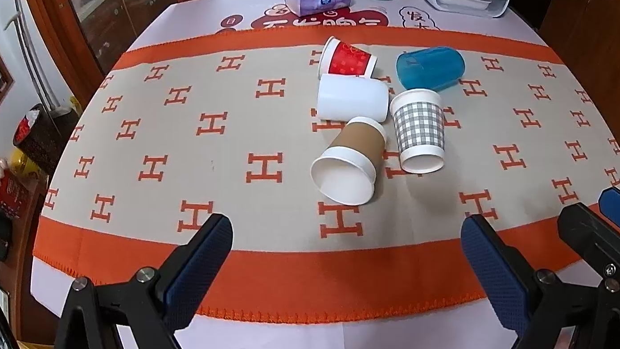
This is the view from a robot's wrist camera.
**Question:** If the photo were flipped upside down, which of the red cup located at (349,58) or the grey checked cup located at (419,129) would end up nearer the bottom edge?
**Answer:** The red cup.

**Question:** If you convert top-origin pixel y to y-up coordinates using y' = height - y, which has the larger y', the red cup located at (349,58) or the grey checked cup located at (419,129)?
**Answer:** The red cup.

